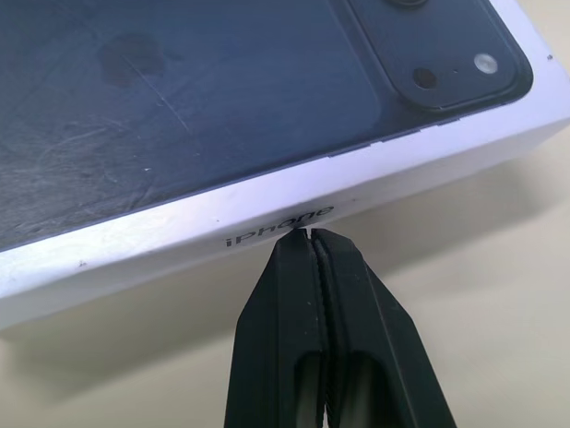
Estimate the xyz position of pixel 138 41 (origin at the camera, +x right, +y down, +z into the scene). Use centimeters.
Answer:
(-3.8, -4.5, 9.2)

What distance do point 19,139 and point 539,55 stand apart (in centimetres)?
13.8

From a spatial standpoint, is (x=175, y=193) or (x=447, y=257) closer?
(x=175, y=193)

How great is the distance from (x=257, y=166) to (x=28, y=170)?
5.1 cm

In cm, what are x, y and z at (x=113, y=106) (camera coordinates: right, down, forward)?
(-4.1, -2.6, 8.6)

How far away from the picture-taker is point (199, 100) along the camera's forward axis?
0.293 feet

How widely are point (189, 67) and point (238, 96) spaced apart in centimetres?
1.5

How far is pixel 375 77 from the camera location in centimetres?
9.6

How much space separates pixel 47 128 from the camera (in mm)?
83

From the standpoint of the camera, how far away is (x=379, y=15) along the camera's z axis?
103 mm

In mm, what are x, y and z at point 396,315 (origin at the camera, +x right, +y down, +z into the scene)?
(20, 18, 66)

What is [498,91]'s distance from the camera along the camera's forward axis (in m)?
0.099

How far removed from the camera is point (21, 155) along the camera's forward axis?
0.080m

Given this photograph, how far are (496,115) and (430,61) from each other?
2.3 centimetres

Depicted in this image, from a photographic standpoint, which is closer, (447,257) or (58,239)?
(58,239)

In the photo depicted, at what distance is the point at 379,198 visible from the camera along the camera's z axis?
10.1 cm

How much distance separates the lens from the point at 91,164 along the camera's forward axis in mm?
81

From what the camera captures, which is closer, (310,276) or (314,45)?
(310,276)

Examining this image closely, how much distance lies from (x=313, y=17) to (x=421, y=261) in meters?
0.084

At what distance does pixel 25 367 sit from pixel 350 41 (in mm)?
130

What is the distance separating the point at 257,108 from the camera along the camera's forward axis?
90mm
